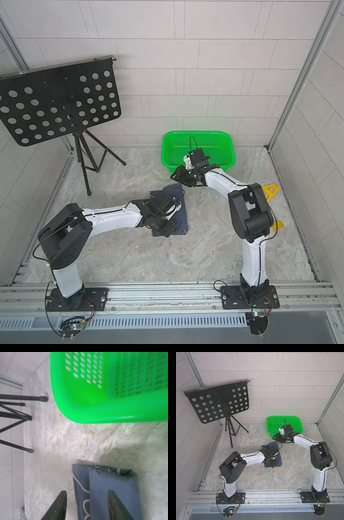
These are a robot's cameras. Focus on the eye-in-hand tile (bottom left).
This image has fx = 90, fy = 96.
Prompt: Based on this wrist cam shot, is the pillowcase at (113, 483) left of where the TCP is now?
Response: Nope

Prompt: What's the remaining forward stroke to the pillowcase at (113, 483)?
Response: 1.6 in

